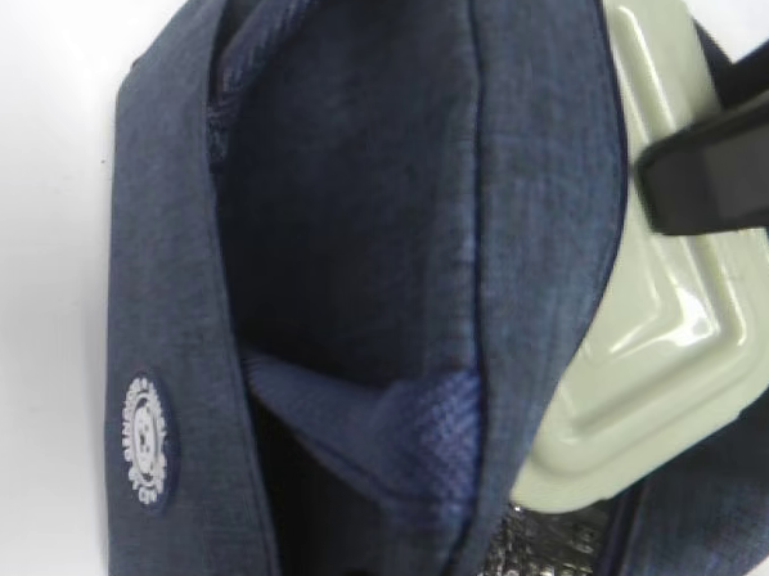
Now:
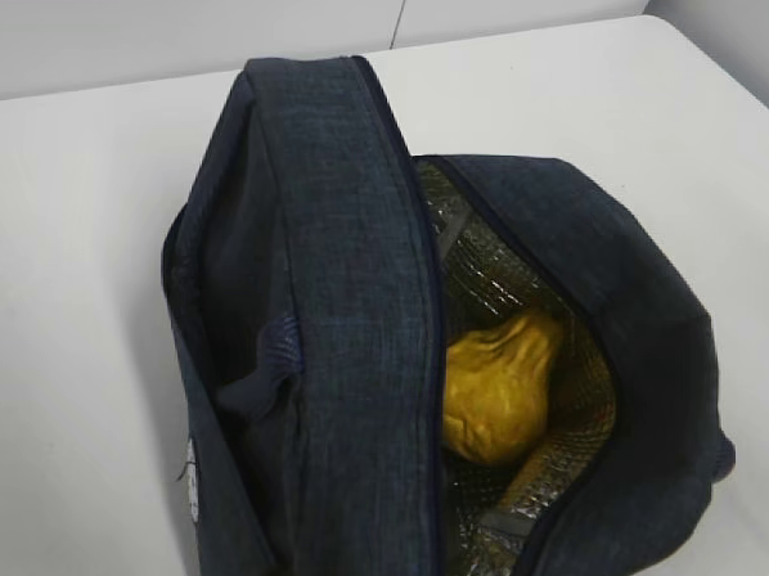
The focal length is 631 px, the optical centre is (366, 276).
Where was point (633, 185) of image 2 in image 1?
out of view
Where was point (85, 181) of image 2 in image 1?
out of view
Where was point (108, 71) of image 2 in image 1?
out of view
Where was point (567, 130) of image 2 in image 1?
out of view
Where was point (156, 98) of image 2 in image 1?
out of view
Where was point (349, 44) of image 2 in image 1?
out of view
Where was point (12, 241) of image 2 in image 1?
out of view
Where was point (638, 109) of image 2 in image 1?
out of view
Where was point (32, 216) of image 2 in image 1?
out of view
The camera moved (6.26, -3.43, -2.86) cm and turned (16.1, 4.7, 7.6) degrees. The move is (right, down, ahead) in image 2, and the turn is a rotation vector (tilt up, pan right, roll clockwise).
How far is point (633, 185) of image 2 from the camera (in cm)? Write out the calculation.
Same point in image 1: out of view, so can't triangulate
Depth ≈ 52.3 cm
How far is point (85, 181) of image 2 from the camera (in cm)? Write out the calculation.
Same point in image 1: out of view, so can't triangulate
Depth ≈ 42.1 cm
